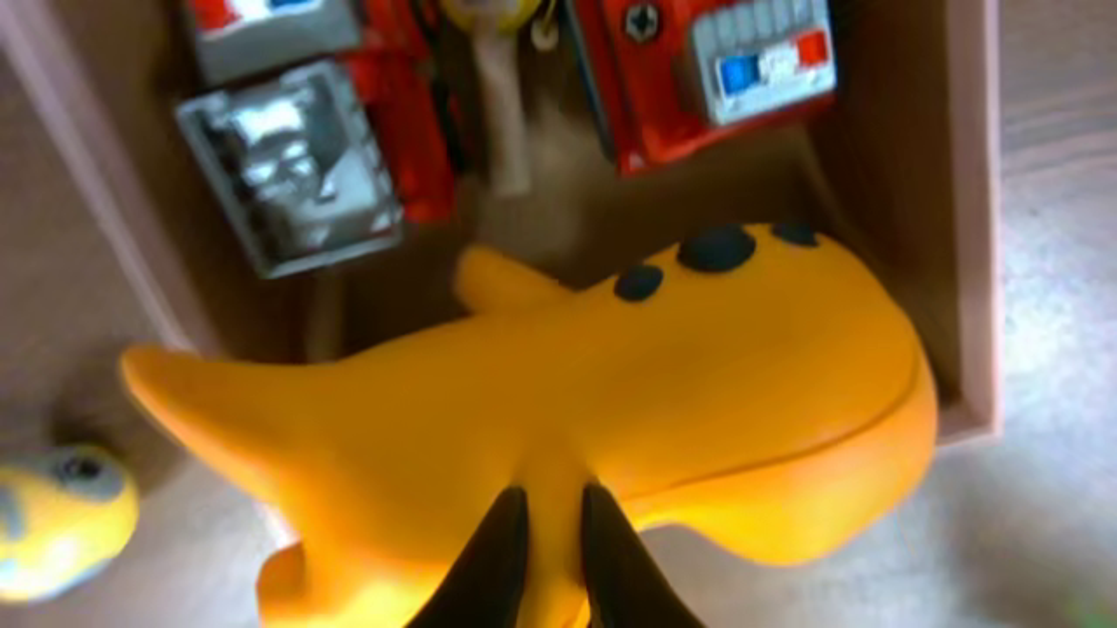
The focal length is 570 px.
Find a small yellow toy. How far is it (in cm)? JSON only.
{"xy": [67, 489], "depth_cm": 21.8}
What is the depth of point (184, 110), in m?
0.128
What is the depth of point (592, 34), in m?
0.169
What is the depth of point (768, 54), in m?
0.126
